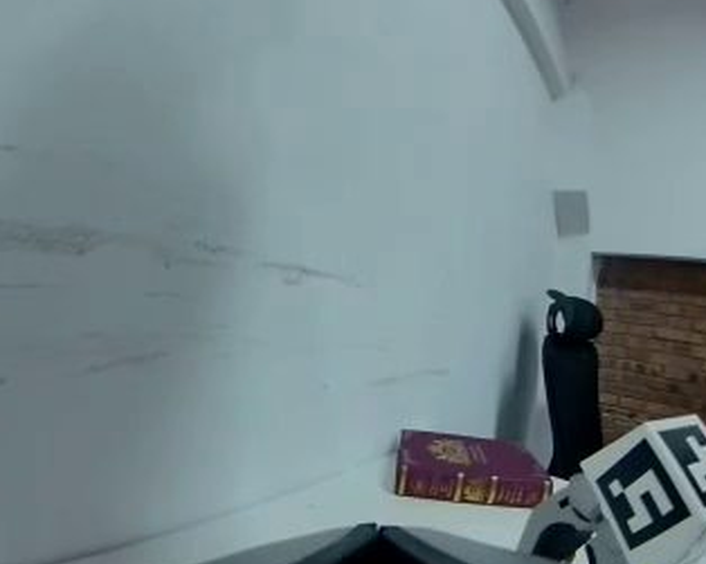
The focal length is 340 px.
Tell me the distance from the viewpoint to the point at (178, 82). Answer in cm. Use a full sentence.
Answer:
From the viewpoint of this photo, the point at (178, 82) is 31.3 centimetres away.
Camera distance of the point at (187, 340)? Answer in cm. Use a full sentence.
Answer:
Relative to the camera, the point at (187, 340) sits at a depth of 31.8 centimetres.
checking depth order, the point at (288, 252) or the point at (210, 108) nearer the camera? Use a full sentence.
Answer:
Of the point at (288, 252) and the point at (210, 108), the lower depth value goes to the point at (210, 108).
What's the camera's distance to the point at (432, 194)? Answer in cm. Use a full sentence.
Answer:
The estimated depth of the point at (432, 194) from the camera is 64.7 centimetres.
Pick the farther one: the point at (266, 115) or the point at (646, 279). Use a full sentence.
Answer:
In this photo, of the point at (266, 115) and the point at (646, 279), the more distant one is the point at (646, 279).
